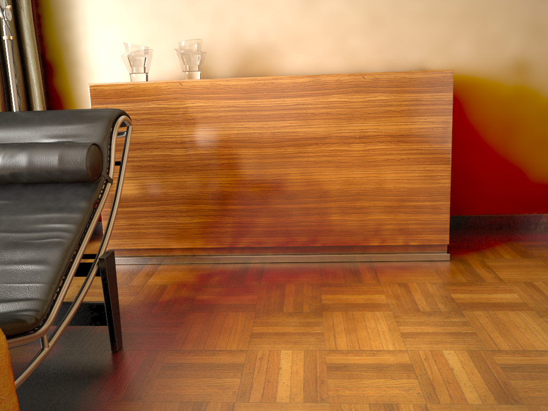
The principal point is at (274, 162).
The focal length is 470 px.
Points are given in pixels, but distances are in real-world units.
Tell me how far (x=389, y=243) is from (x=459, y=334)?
672mm

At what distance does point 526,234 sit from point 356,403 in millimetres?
1753

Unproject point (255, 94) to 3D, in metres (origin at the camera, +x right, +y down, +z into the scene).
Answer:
(-0.08, -0.31, 2.17)

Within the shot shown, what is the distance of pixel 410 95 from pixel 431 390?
49.0 inches

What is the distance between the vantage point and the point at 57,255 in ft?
4.41

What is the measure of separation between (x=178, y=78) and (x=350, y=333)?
165 cm

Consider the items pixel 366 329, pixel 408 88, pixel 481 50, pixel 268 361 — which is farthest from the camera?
pixel 481 50

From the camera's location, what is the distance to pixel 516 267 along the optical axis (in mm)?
2153

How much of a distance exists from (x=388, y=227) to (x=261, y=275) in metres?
0.64

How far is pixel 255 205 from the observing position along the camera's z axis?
7.41 feet

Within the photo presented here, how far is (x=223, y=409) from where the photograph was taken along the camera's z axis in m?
1.29

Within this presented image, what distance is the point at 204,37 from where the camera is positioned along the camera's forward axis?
101 inches

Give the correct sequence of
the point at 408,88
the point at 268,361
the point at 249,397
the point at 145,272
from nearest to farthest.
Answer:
the point at 249,397
the point at 268,361
the point at 408,88
the point at 145,272

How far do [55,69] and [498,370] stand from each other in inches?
100.0

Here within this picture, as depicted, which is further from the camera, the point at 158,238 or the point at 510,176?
the point at 510,176

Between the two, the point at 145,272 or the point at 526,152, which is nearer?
the point at 145,272

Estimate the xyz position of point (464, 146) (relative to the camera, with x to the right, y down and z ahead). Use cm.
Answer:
(104, -9, 259)

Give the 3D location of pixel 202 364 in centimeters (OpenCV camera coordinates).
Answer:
(-23, 64, 150)

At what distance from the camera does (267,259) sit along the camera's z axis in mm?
2315

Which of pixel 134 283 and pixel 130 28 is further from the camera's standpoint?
pixel 130 28

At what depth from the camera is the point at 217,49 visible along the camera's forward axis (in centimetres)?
258

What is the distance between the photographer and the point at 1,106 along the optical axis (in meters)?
2.34
